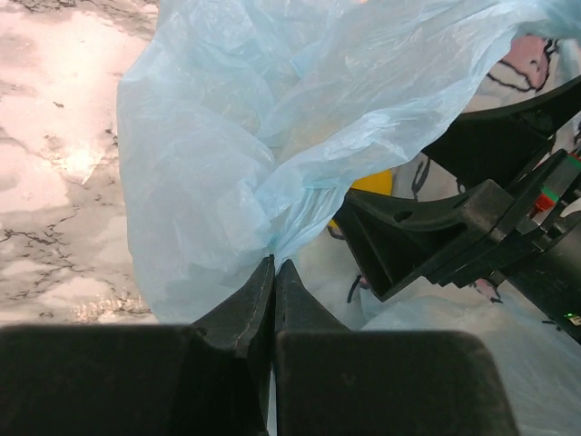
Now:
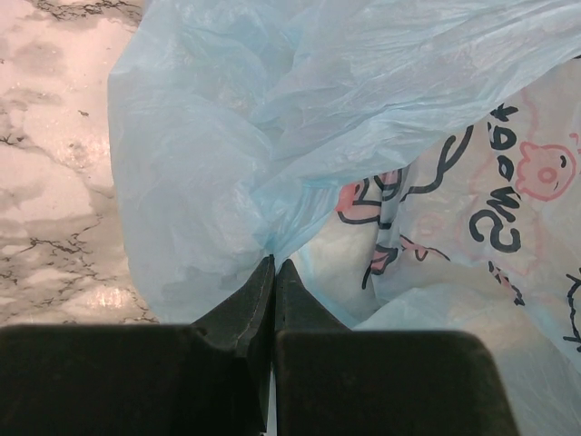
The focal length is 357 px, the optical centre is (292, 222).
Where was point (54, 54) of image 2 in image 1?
[28, 47]
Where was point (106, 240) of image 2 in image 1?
[83, 231]
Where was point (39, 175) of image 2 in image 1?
[13, 167]
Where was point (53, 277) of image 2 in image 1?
[28, 269]
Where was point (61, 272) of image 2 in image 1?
[37, 264]
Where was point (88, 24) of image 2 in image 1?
[62, 16]
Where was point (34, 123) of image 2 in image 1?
[7, 115]
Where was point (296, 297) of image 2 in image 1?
on the gripper
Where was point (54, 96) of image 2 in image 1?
[29, 88]
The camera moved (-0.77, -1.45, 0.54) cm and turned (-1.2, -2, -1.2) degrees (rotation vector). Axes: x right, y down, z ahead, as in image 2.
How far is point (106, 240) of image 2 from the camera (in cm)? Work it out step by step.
In image 1: (83, 231)
Lens distortion: small
Without the rotation = (83, 231) rotated by (1.2, 2, 1.2) degrees = (99, 219)
Parallax in y = 219 - 240 = -21 px
Pixels from centre = 219 - 222 = -3 px
Depth = (focal length * move down - pixels from centre * move ahead) / parallax = (357 * (-1.45) - (-3) * 0.54) / (-21) = (-517.65 - (-1.62)) / (-21) = -516.03 / (-21) = 24.6 cm
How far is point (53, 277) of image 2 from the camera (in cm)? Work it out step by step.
In image 1: (28, 269)
Lens distortion: small
Without the rotation = (28, 269) rotated by (1.2, 2, 1.2) degrees = (47, 255)
Parallax in y = 255 - 277 = -22 px
Pixels from centre = 255 - 222 = 33 px
Depth = (focal length * move down - pixels from centre * move ahead) / parallax = (357 * (-1.45) - 33 * 0.54) / (-22) = (-517.65 - 17.82) / (-22) = -535.47 / (-22) = 24.3 cm
